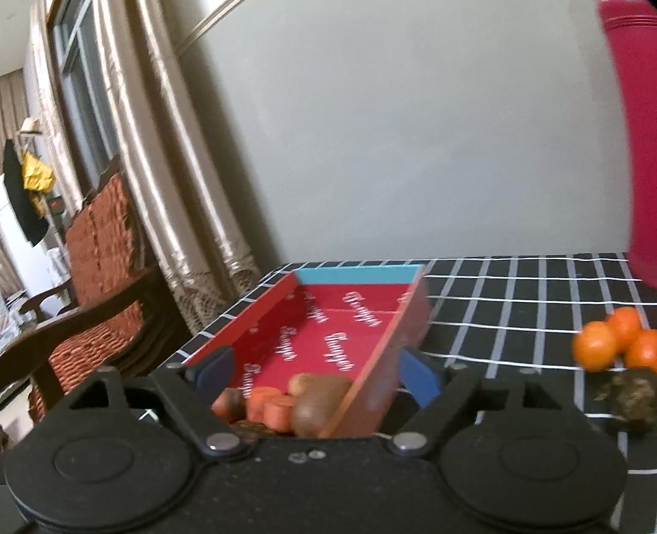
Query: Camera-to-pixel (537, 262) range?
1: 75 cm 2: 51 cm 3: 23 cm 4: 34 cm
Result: 4
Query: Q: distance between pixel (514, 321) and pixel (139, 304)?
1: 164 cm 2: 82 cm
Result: 2
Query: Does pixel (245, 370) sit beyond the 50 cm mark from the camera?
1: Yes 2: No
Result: 2
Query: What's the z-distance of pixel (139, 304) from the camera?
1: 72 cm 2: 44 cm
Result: 1
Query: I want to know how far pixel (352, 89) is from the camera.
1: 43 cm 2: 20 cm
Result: 1
